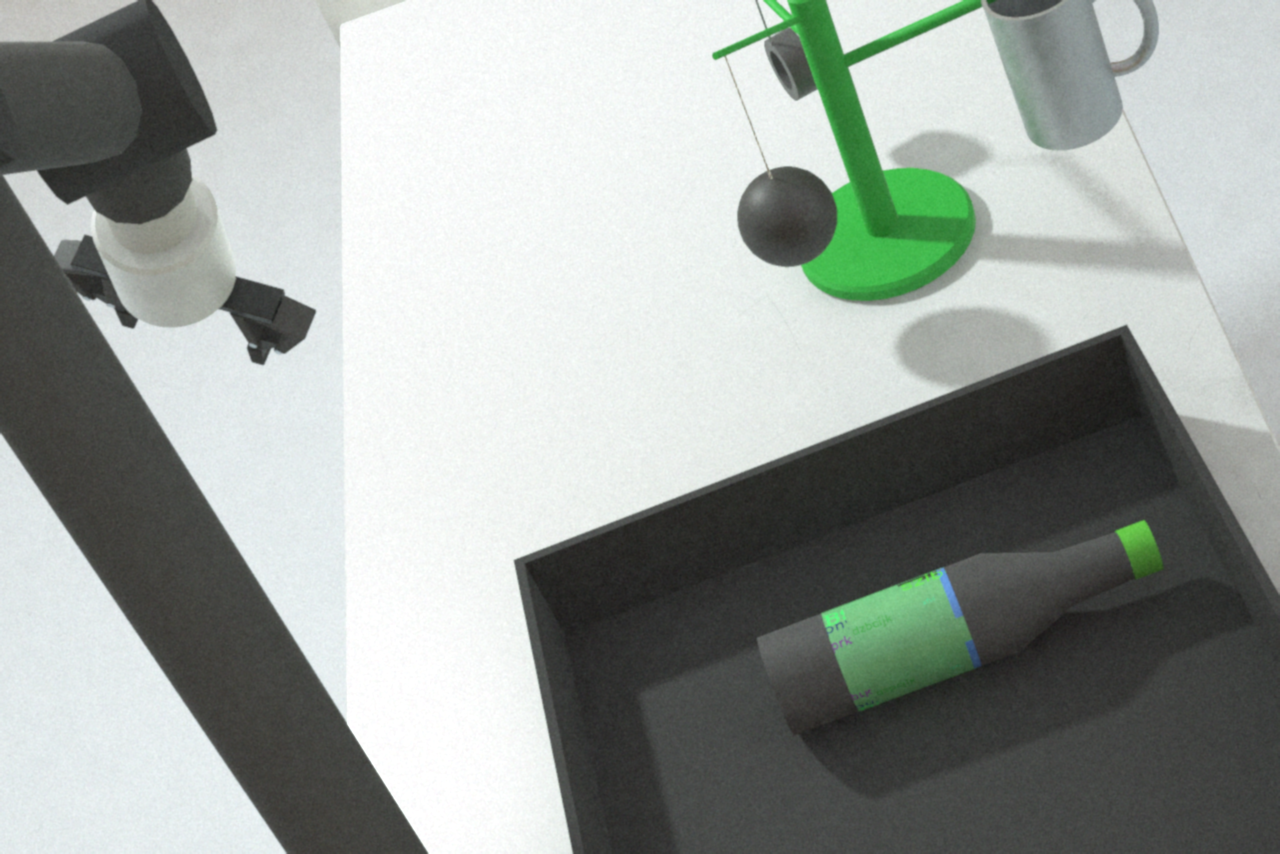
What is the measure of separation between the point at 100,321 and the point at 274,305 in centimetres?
220.0

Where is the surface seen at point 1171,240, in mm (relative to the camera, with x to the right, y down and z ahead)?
(355, -125, 1468)

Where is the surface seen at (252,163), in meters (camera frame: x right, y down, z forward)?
(-0.613, -0.417, 3.477)

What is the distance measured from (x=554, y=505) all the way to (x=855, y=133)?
32.3cm

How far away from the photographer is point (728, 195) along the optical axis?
65.25 inches

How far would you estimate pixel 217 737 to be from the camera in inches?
38.40

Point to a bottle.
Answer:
[940,624]

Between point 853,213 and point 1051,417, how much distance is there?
0.282m

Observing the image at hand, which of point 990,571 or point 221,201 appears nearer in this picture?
point 990,571

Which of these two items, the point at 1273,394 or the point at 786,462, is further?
the point at 1273,394

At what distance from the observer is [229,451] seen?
3.000 m

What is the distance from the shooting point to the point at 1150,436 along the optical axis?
1353mm

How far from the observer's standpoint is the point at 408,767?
1.371 meters

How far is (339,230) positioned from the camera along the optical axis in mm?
3272

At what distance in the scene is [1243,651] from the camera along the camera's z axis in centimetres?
122.3

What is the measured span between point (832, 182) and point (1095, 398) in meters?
0.350

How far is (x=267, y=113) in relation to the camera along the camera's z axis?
140.32 inches

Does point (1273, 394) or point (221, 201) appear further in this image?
point (221, 201)
